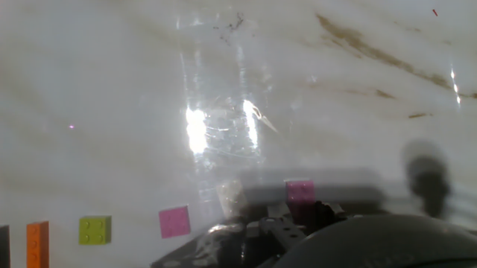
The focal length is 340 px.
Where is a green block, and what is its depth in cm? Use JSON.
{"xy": [95, 224], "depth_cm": 20.6}
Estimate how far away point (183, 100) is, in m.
0.220
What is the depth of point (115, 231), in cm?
21.3
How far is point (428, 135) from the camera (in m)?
0.219
